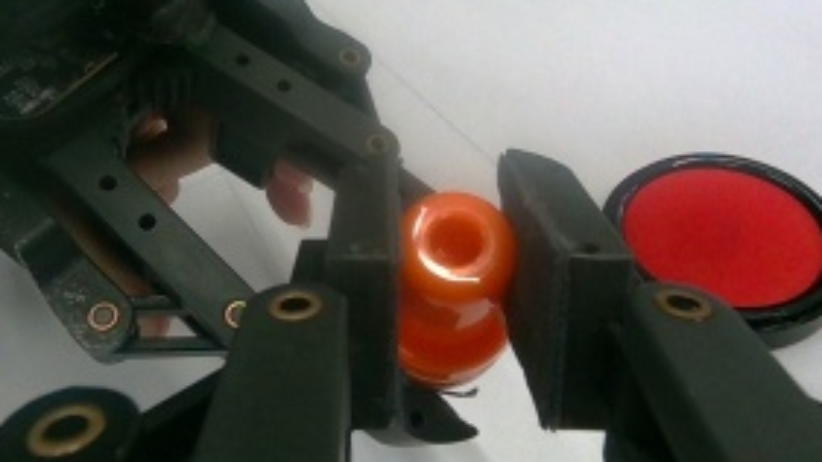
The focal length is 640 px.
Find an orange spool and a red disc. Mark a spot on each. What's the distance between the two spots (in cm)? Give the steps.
Orange spool: at (457, 270), depth ≈ 9.2 cm
Red disc: at (724, 235), depth ≈ 19.0 cm
Offset across the image ≈ 9.0 cm
Depth offset = 19.0 − 9.2 = 9.8 cm
Straight-line distance = √(offset across the image² + depth offset²) = √(9.0² + 9.8²) = 13.3 cm
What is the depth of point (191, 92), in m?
0.140
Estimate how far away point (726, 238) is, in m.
0.188
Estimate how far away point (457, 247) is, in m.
0.093
